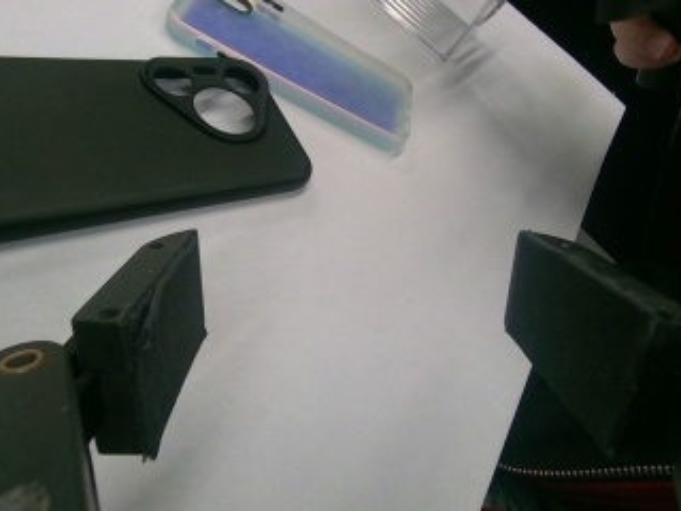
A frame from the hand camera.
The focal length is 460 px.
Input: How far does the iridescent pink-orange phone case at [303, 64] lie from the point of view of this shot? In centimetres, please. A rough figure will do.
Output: Approximately 28 centimetres
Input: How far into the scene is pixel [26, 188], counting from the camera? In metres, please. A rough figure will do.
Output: Approximately 0.15 metres
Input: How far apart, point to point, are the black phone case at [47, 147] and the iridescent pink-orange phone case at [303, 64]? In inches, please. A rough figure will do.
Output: Approximately 6 inches
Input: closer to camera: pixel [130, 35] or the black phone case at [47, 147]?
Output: The black phone case at [47, 147]
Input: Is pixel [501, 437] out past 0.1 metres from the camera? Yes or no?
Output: Yes
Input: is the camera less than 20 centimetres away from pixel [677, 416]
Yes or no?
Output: Yes
